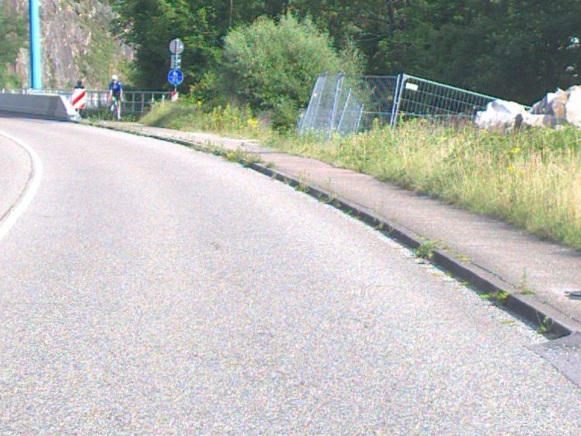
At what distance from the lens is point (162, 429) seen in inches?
487

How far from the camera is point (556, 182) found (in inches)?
1153

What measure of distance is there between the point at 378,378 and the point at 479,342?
2234 mm

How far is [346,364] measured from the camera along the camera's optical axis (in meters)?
15.2

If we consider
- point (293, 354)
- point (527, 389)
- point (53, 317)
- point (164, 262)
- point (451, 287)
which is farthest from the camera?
point (164, 262)

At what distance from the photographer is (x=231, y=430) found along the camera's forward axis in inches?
480

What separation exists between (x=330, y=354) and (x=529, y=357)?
1200 mm

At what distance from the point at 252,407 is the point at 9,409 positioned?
1204mm

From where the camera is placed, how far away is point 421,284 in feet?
70.5

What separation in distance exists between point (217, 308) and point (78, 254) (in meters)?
6.29

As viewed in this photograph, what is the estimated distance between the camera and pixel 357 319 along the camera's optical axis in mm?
18260

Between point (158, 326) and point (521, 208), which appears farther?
point (521, 208)

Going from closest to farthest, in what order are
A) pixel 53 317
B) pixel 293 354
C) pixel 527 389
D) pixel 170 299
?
pixel 527 389, pixel 293 354, pixel 53 317, pixel 170 299

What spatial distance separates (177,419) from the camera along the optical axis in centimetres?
1262

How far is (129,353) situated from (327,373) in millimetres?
1531

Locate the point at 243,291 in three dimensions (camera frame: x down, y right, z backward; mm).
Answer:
(570, -372, -20629)

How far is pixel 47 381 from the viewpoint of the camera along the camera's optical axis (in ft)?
47.0

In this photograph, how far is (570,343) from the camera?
1665 cm

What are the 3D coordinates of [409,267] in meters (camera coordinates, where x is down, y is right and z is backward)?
(0.44, 1.05, -23.38)

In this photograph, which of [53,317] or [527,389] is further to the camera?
[53,317]

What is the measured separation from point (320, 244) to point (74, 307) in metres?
7.75

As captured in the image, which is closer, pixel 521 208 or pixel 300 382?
pixel 300 382

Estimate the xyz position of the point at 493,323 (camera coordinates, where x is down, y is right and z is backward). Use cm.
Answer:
(71, 138, -1791)
